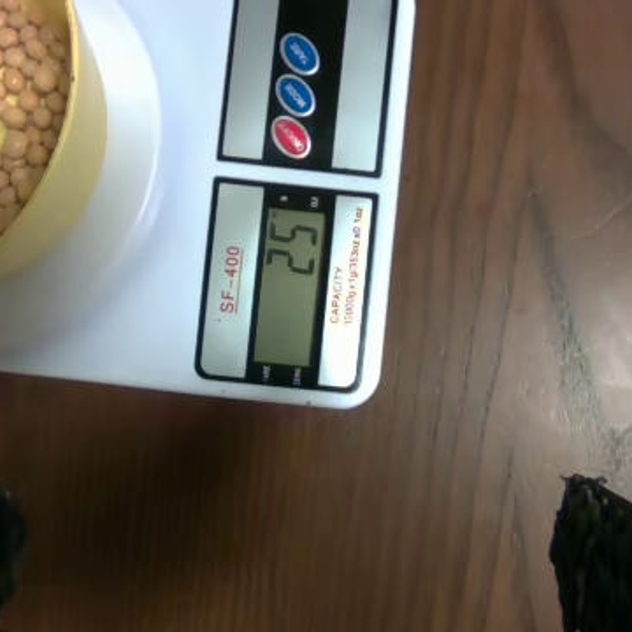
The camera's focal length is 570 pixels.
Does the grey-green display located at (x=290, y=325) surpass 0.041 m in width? No.
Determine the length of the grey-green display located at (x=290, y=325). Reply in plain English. 0.05 m.
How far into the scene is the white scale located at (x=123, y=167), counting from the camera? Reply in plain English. Somewhere near 0.19 m.
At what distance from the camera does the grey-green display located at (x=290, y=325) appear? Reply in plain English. About 0.19 m.
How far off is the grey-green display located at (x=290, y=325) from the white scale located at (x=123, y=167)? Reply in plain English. Best guess: 0.08 m.
